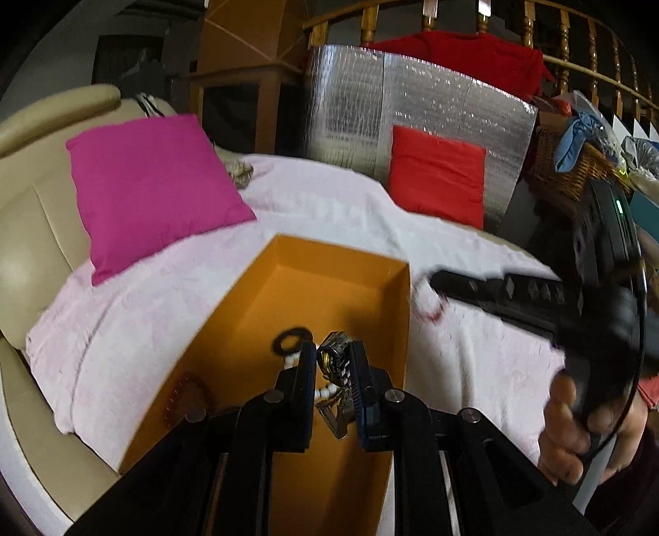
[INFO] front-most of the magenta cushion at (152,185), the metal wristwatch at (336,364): the metal wristwatch
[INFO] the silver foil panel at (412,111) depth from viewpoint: 831 millimetres
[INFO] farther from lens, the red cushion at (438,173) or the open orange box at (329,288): the red cushion
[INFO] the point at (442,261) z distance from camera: 497 millimetres
